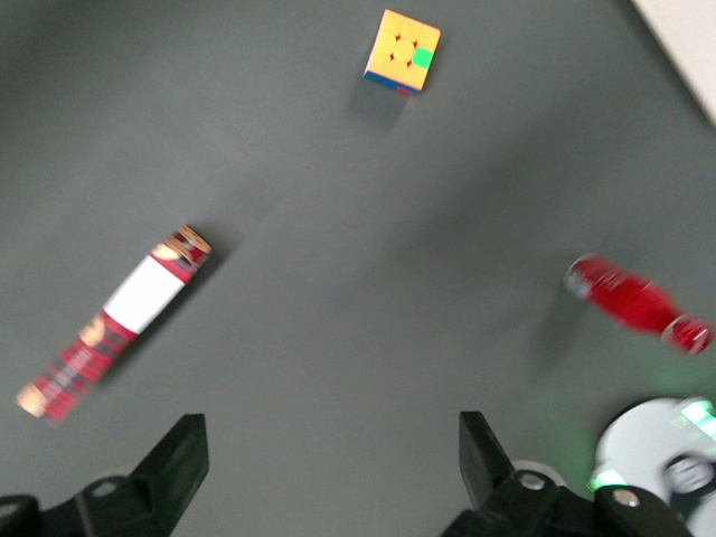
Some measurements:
To place the box at (118, 322) at the red bottle, the robot would have to move it horizontally to the right in the image.
To avoid the puzzle cube at (402, 49), the gripper should sidestep left.
The box at (118, 322) is the target; the vertical direction the puzzle cube at (402, 49) needs to travel in the image is down.
